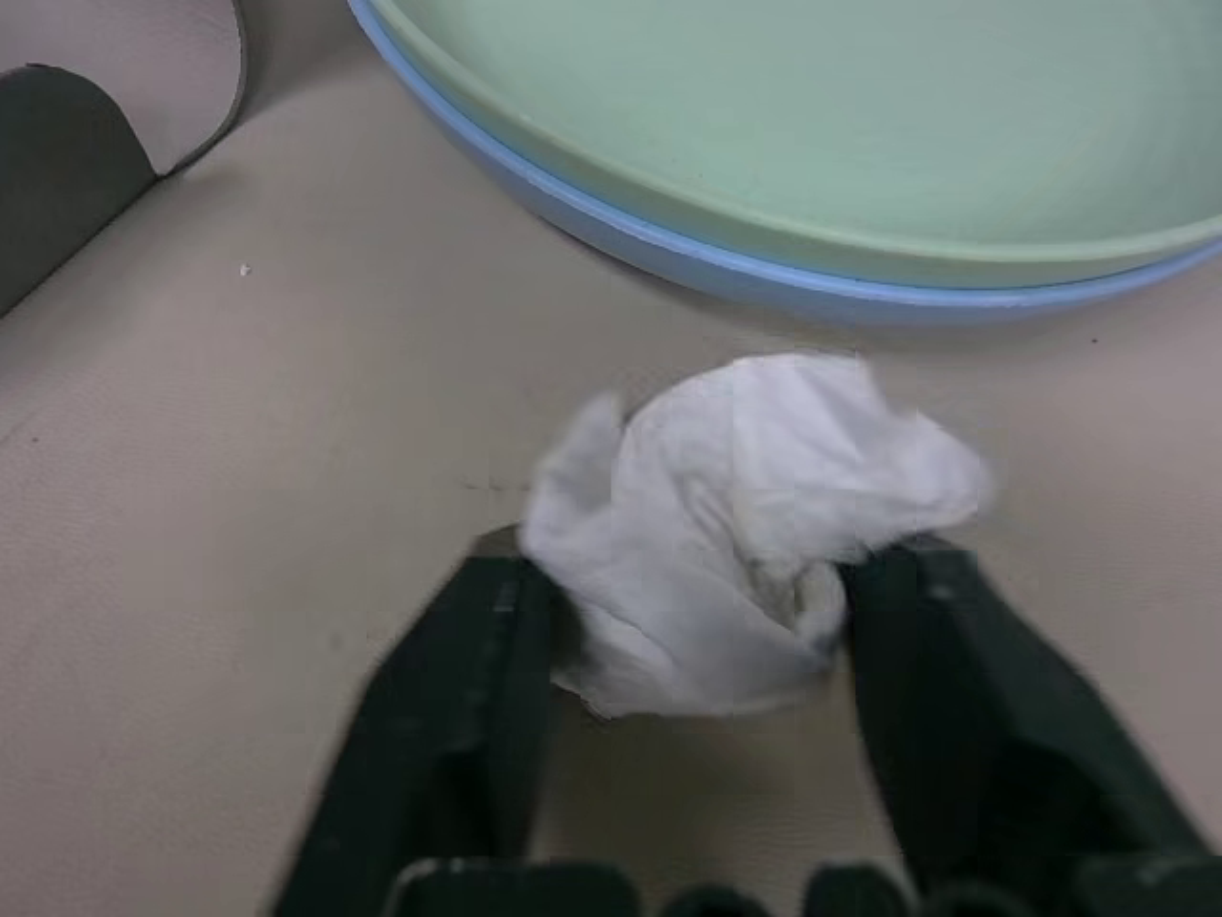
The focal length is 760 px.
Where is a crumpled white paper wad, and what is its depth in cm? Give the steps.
Location: (743, 497)
Edge pixels: (563, 687), (868, 368)
Apparent size = sqrt((868 - 563)^2 + (687 - 368)^2) = 441 px
Physical size ≈ 5.3 cm
Depth = focal length * physical size / apparent size = 760 * 5.3 / 441 = 9.1 cm
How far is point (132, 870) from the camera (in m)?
0.089
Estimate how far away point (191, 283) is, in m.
0.127
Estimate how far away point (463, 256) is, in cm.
13.5
